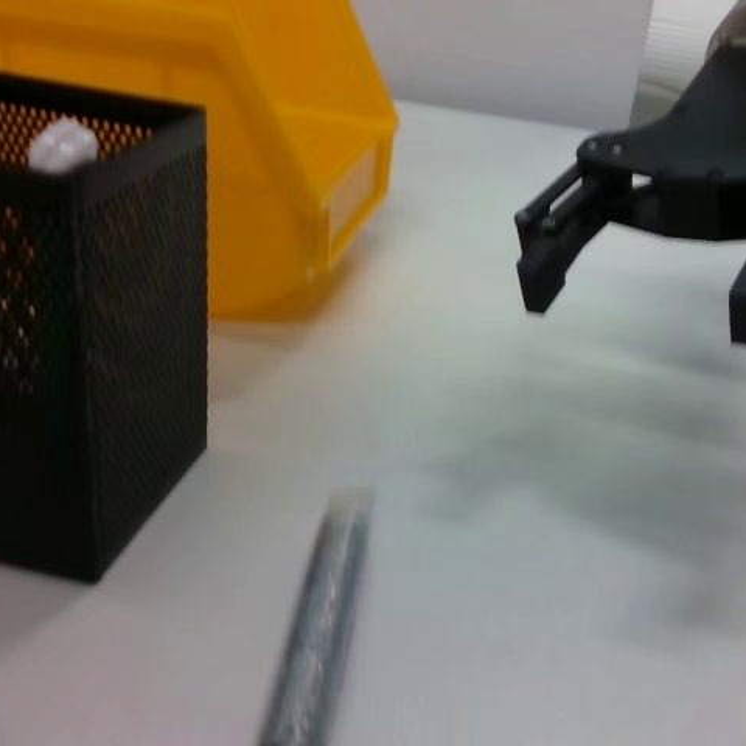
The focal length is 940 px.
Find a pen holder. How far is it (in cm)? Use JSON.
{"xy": [69, 275], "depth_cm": 21.0}
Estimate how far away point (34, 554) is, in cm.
25.0
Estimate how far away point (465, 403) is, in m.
0.358
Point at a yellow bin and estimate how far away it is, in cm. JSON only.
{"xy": [283, 76], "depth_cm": 46.0}
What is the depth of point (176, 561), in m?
0.264
